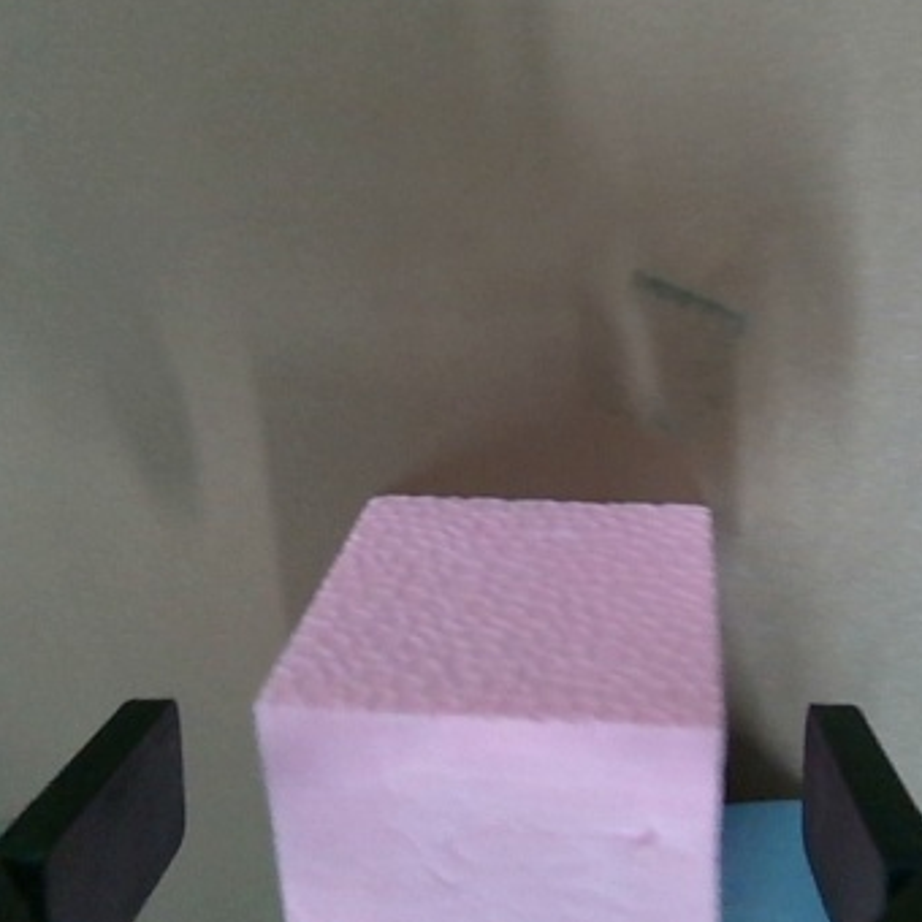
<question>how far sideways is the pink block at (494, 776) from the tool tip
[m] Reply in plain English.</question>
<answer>To line the gripper up with the pink block at (494, 776), it needs to move 0.003 m right.</answer>
